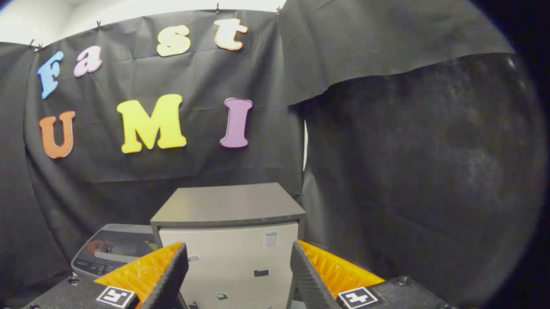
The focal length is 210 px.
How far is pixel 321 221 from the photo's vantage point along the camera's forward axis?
0.99 m

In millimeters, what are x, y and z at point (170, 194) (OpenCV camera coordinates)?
(-570, 254, 1013)

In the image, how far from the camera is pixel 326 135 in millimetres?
895

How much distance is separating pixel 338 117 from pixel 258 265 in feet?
2.18

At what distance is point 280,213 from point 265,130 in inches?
28.26

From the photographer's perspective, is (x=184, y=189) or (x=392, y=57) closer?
(x=392, y=57)

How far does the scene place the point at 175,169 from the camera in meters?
1.01

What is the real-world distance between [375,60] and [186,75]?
0.92 metres

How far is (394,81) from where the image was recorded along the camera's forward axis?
473 mm

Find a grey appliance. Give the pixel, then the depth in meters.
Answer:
(112, 251), 0.566 meters

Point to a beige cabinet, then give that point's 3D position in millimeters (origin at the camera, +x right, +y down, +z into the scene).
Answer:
(238, 277), at (-95, 422, 506)

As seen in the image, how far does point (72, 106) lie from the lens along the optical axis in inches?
28.94

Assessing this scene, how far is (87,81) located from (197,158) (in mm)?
908

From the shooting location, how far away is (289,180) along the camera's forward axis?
1116mm

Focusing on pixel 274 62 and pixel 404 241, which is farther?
pixel 274 62

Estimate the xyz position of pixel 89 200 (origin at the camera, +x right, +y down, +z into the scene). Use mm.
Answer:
(-1110, 312, 839)

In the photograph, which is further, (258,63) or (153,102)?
(258,63)

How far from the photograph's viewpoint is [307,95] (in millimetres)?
854

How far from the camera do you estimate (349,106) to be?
704mm
